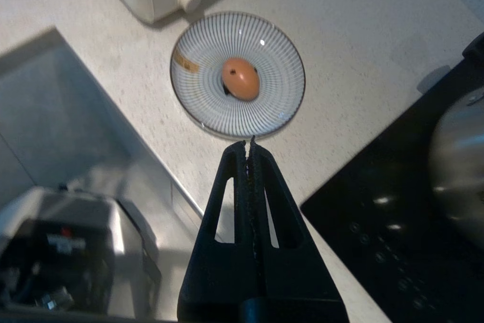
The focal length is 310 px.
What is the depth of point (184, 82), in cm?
41.2
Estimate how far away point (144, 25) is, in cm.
42.6
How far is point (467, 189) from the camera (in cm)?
35.9
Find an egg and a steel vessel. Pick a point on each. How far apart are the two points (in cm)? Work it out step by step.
Egg: at (239, 77), depth ≈ 38.4 cm
Steel vessel: at (471, 163), depth ≈ 35.2 cm
Gap across the image ≈ 28.8 cm
Depth gap = 38.4 - 35.2 = 3.2 cm
Distance = √(gap across the image² + depth gap²) = √(28.8² + 3.2²) = 29.0 cm
